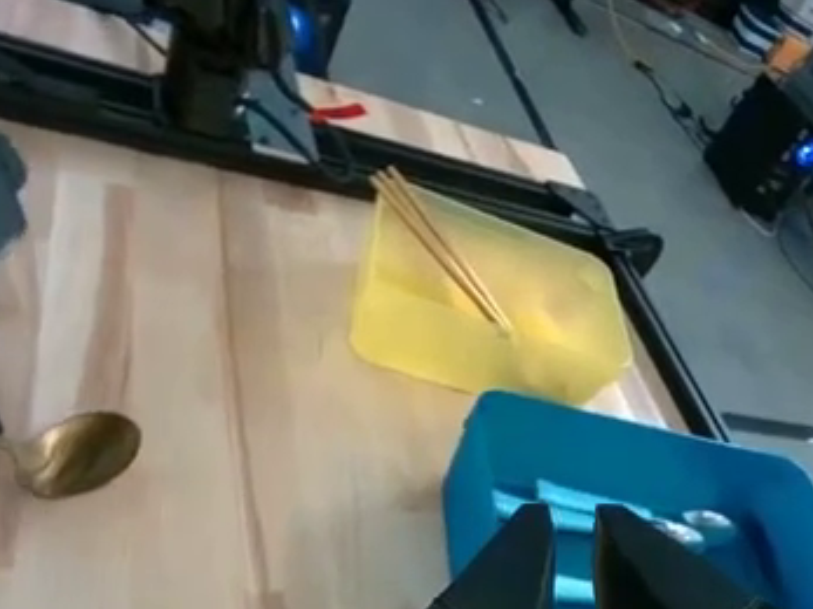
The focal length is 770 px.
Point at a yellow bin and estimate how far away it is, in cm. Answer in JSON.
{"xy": [422, 333], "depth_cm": 47.9}
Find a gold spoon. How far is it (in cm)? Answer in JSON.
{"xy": [80, 453], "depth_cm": 36.2}
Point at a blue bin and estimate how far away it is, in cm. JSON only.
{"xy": [652, 467], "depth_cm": 49.6}
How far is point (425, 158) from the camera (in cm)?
67.5
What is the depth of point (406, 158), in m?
0.665
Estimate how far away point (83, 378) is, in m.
0.391
